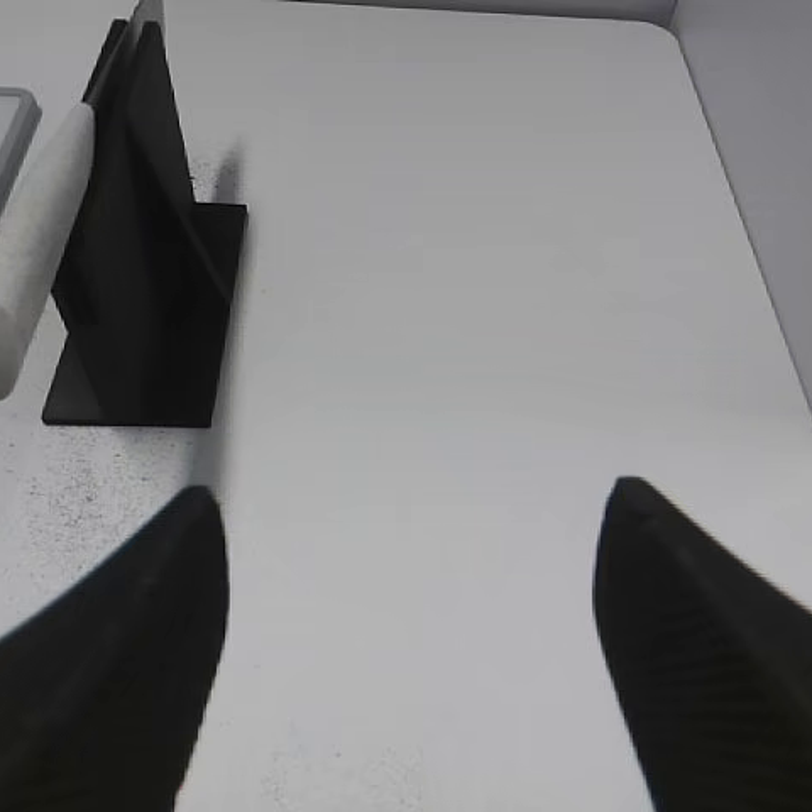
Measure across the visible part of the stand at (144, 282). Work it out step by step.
Physical size ≈ 17.1 cm
Edge pixels: (120, 425), (175, 100)
Apparent size = sqrt((175 - 120)^2 + (425 - 100)^2) = 330 px
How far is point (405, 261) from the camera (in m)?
0.476
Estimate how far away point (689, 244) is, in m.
0.499
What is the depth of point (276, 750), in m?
0.316
